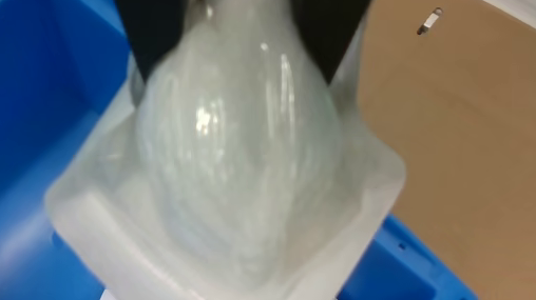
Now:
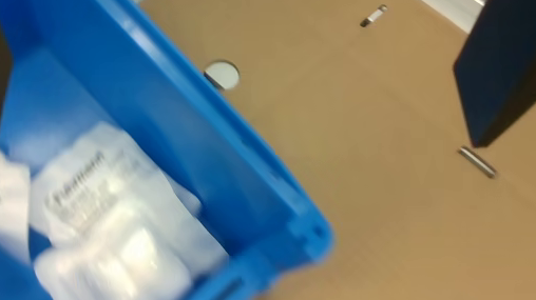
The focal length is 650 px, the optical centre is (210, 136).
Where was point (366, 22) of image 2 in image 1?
[423, 29]
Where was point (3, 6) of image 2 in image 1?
[44, 80]
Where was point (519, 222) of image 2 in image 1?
out of view
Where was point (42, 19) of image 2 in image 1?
[87, 87]
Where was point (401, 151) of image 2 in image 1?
[492, 170]
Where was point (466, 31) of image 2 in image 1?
[533, 24]
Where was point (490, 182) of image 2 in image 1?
out of view
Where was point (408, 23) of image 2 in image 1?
[470, 25]
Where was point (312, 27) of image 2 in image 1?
[367, 44]
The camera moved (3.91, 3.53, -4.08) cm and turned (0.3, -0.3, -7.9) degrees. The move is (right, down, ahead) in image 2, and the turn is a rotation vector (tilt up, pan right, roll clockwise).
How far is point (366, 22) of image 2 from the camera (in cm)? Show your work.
In image 1: (423, 29)
Lens distortion: small
Without the rotation = (423, 29) rotated by (-0.3, 0.3, 7.9) degrees = (439, 63)
Shift in x = 439 − 366 = 73 px
Pixels from centre = 439 − 210 = 229 px
Depth = (focal length × move right − pixels from centre × move ahead) / shift = (650 × 3.91 − 229 × (-4.08)) / 73 = (2541.5 − (-934.32)) / 73 = 3475.82 / 73 = 47.6 cm
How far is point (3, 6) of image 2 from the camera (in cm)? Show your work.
In image 1: (44, 80)
Lens distortion: small
Without the rotation = (44, 80) rotated by (-0.3, 0.3, 7.9) degrees = (57, 61)
Shift in y = 61 − 6 = 55 px
Pixels from centre = 61 − 136 = -75 px
Depth = (focal length × move down − pixels from centre × move ahead) / shift = (650 × 3.53 − (-75) × (-4.08)) / 55 = (2294.5 − 306) / 55 = 1988.5 / 55 = 36.2 cm
